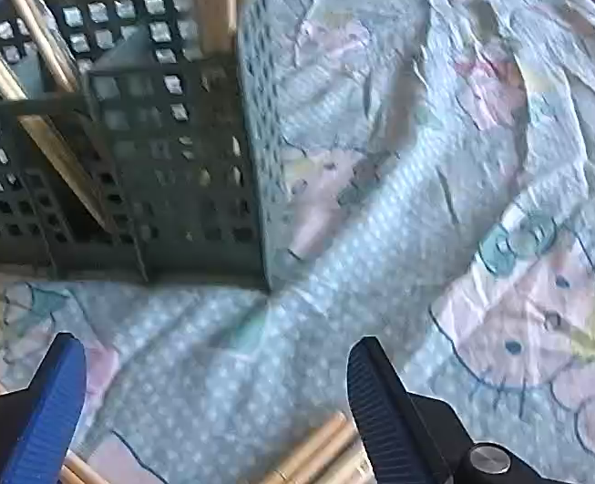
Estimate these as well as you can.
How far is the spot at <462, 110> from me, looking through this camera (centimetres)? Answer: 35.2 cm
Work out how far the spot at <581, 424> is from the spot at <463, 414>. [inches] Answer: 1.8 in
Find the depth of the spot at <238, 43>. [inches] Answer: 7.2 in
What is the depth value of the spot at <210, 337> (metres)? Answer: 0.229 m
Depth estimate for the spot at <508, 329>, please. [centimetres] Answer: 21.7 cm
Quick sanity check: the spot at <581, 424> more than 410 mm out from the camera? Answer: No
